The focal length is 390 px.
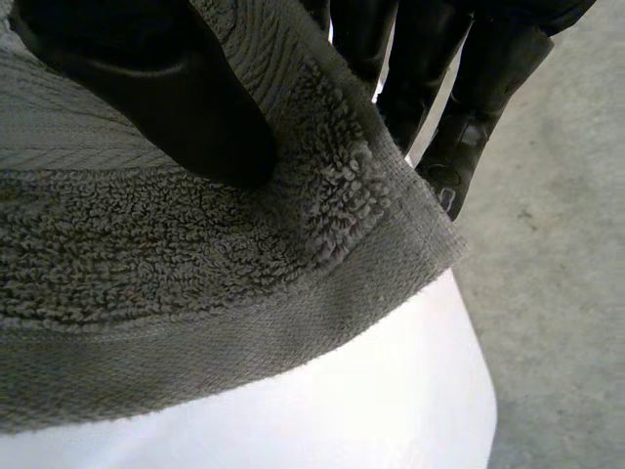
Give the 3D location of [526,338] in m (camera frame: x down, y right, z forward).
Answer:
(0.138, 0.280, 0.491)

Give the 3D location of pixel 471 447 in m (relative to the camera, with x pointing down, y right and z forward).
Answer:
(0.235, 0.177, 0.415)

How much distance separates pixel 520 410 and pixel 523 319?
133 mm

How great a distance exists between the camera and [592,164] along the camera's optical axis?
414mm

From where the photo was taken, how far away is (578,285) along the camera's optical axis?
44.7 cm

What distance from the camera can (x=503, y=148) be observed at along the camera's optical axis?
1.503 ft

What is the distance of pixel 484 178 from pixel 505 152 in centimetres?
3.7

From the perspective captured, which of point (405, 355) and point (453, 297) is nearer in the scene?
point (405, 355)

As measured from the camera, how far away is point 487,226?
48.7 cm

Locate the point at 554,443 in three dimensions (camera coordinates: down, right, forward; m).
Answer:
(0.278, 0.322, 0.501)

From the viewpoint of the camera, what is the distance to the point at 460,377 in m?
0.437

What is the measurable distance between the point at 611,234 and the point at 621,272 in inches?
1.74

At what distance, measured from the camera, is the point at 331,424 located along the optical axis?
0.824 feet

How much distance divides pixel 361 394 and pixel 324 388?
4.3 centimetres

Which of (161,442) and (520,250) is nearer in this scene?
(161,442)

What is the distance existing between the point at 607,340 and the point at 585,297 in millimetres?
55

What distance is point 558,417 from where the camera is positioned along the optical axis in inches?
19.34

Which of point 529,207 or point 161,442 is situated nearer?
point 161,442

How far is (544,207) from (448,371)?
8.73 inches

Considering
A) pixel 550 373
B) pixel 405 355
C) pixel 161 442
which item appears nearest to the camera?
pixel 161 442

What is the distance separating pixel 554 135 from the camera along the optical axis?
427 mm

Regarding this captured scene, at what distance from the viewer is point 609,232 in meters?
0.419

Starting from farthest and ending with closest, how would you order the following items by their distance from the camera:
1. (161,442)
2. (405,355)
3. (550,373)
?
1. (550,373)
2. (405,355)
3. (161,442)
